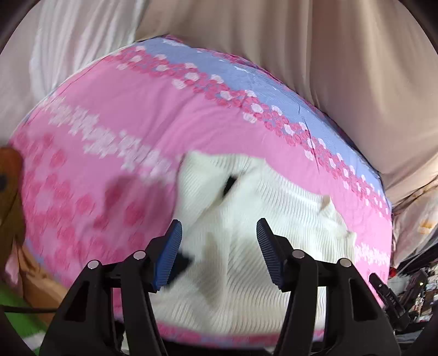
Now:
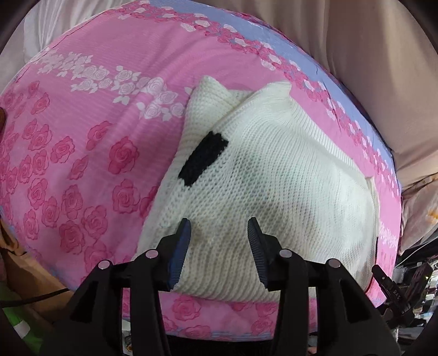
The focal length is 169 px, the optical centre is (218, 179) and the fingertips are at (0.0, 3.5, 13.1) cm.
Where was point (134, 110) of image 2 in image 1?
[139, 180]
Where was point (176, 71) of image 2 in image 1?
[169, 138]
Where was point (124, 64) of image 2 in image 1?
[126, 129]
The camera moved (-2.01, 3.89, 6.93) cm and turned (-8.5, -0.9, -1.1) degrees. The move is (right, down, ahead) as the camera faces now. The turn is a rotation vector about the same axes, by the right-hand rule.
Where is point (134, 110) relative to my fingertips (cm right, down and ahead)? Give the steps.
In image 1: (139, 180)
Lens distortion: too large to triangulate
Depth by eye ≈ 15.0 cm
Right of the camera ≈ -8.7 cm
Down from the camera ≈ -7.2 cm
Offset = (right, down, depth) - fingertips = (-8.7, -7.2, 15.0) - (0.0, 3.5, 13.1) = (-8.7, -10.7, 1.9) cm
Between the fingers? no
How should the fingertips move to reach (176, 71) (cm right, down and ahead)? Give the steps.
In image 1: (169, 138)
Lens distortion: too large to triangulate
Depth by eye ≈ 19.7 cm
Right of the camera ≈ -5.9 cm
Down from the camera ≈ -15.1 cm
Offset = (right, down, depth) - fingertips = (-5.9, -15.1, 19.7) - (0.0, 3.5, 13.1) = (-5.9, -18.6, 6.6) cm
Between the fingers? no
